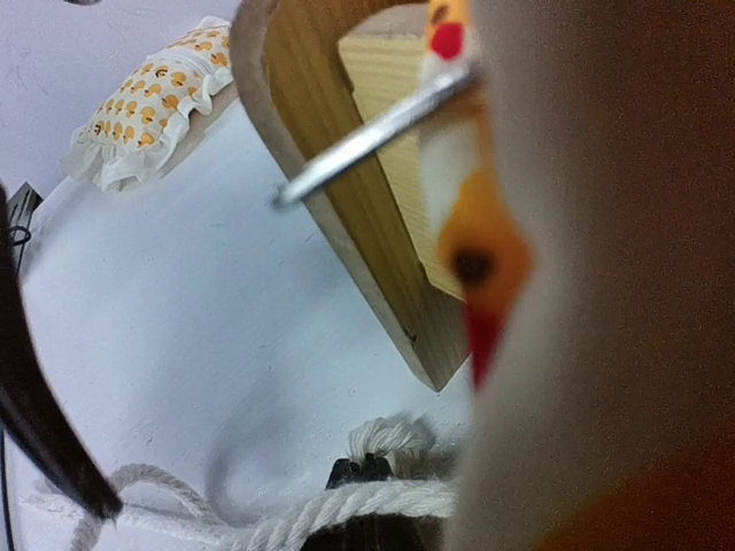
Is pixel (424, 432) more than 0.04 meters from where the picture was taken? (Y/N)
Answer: Y.
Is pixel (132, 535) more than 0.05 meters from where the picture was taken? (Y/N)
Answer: Y.
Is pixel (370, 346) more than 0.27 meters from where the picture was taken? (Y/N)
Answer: N.
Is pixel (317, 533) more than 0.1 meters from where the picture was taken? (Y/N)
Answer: N.
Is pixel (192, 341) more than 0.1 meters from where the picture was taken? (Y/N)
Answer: Y.
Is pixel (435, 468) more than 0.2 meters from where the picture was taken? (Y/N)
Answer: N.
